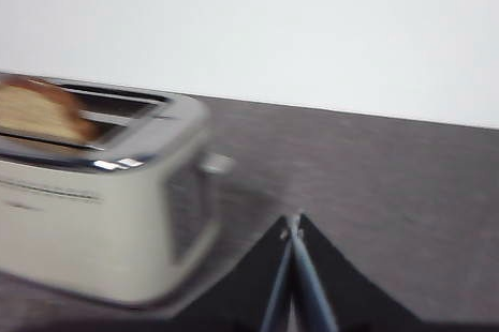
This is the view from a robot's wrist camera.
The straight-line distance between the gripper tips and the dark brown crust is 39.3 cm.
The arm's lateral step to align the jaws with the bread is 24.1 cm left.
